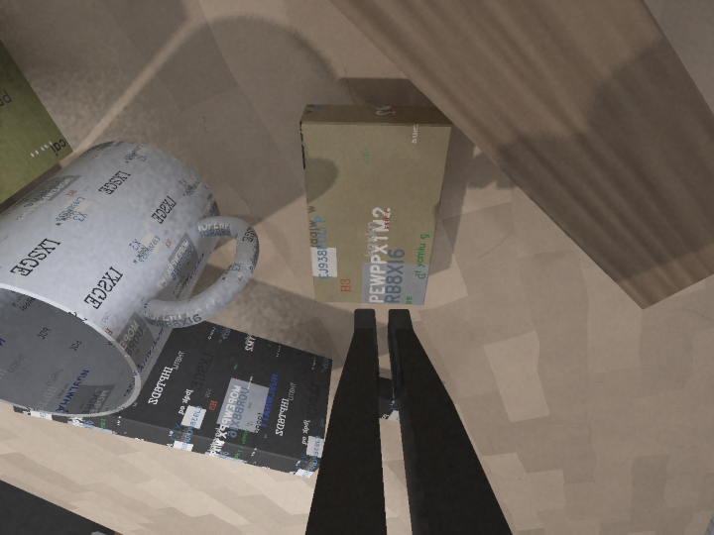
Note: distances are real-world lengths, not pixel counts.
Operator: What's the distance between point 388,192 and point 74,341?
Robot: 16.7 cm
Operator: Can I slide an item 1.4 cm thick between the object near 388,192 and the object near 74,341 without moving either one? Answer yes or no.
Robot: yes
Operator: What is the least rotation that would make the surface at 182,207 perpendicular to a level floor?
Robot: 0°
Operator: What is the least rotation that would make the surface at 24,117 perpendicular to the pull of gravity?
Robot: 90°
